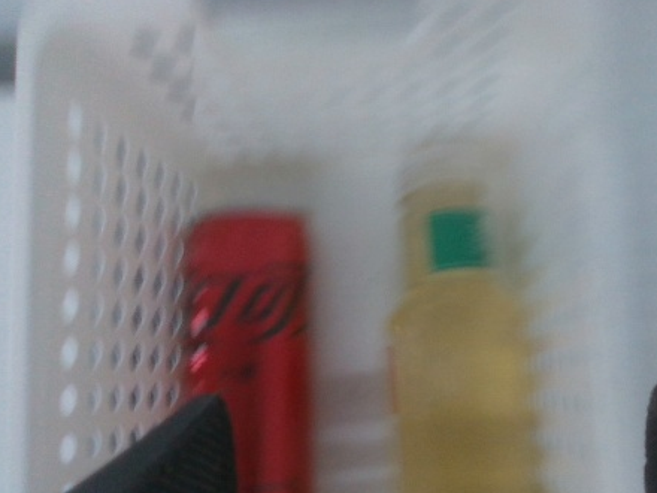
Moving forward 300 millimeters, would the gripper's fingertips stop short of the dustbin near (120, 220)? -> No
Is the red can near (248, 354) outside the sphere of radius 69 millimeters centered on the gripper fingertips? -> Yes
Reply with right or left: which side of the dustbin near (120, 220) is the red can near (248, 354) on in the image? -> right
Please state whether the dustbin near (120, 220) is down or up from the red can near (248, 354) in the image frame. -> up
